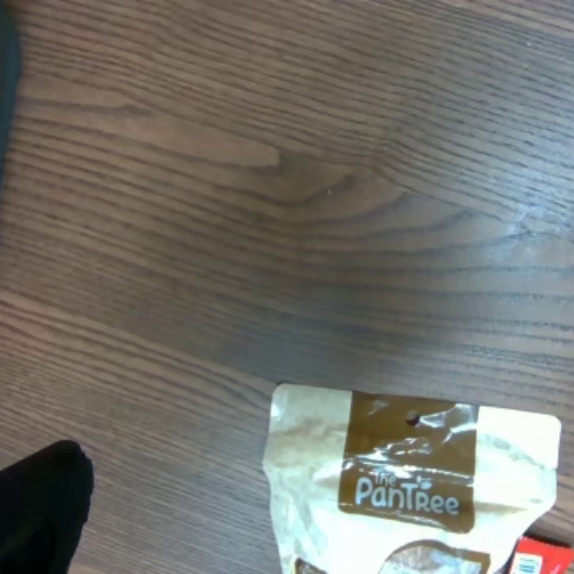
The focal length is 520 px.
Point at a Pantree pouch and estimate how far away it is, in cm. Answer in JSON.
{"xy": [412, 479], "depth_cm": 27.1}
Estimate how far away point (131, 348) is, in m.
0.296
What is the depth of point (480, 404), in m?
0.281
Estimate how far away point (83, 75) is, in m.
0.270
